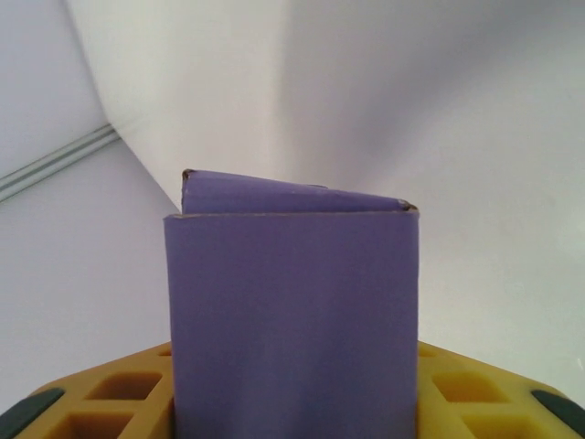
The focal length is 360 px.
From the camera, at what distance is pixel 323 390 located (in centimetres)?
6.2

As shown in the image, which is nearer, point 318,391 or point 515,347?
point 318,391

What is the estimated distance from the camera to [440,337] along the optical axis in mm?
253

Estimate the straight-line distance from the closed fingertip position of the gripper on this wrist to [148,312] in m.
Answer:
0.61

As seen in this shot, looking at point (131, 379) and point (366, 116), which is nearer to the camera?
point (131, 379)

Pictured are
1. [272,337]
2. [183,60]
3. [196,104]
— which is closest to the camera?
[272,337]

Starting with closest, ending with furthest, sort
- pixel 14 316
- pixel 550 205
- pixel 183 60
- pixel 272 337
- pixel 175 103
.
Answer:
pixel 272 337 → pixel 550 205 → pixel 183 60 → pixel 175 103 → pixel 14 316

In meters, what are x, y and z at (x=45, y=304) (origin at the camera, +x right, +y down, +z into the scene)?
(-0.417, 0.143, 0.591)

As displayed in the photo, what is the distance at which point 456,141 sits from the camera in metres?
0.15

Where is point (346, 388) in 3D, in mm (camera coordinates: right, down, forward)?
(9, 30, 62)

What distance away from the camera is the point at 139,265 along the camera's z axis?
0.66m

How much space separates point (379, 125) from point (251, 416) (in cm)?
14.8

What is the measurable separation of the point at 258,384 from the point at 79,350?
2.150ft

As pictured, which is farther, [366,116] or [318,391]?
[366,116]

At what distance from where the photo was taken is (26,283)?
59.4cm

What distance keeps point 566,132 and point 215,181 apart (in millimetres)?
117

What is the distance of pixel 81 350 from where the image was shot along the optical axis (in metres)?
0.58

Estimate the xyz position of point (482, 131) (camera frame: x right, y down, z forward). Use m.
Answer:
(0.073, -0.034, 0.137)

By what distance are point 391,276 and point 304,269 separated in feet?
0.05

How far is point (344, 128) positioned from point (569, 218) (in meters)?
0.11

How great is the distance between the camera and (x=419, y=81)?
0.14 meters

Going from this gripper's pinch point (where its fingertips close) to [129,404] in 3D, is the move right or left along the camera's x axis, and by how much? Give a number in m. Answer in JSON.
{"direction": "left", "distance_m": 0.029}

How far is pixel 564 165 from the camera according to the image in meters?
0.12

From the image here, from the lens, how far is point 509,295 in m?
0.18

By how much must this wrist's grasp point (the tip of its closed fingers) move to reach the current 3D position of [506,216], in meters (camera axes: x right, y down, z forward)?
(0.090, -0.037, 0.058)

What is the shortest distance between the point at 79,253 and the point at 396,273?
702 mm

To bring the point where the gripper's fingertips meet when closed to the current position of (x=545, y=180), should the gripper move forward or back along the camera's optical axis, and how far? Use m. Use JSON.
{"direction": "forward", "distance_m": 0.036}
